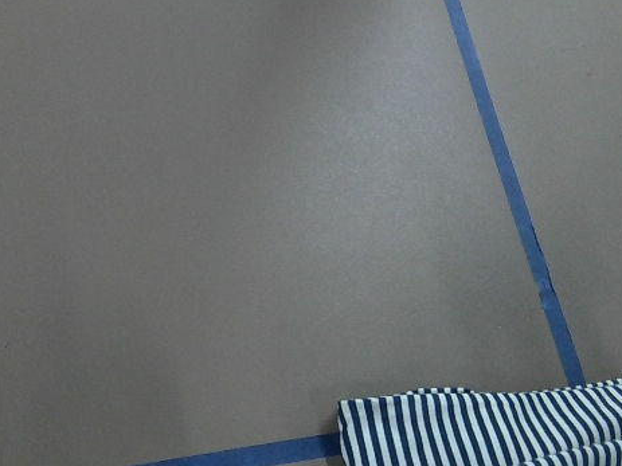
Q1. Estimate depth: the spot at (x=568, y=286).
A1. 33.2 cm

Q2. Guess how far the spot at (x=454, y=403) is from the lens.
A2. 29.0 cm

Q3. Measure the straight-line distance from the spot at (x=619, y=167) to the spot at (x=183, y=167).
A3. 24.6 cm

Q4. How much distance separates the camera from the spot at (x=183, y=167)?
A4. 31.7 cm

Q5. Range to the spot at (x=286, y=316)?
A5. 29.7 cm

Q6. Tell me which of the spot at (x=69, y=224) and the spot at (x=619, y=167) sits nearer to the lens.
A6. The spot at (x=69, y=224)

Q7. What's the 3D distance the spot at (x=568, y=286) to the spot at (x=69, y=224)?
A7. 25.5 cm

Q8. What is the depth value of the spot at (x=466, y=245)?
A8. 33.0 cm

